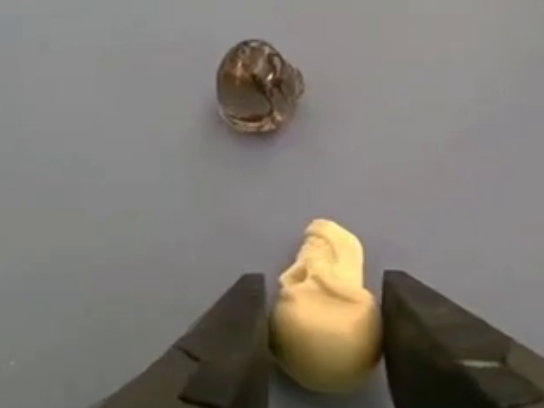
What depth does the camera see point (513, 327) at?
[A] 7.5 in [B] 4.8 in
[B]
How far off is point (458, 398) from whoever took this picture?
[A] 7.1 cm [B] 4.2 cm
[A]
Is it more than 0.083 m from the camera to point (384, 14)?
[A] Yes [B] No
[A]
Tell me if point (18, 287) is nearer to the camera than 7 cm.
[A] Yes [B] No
[B]
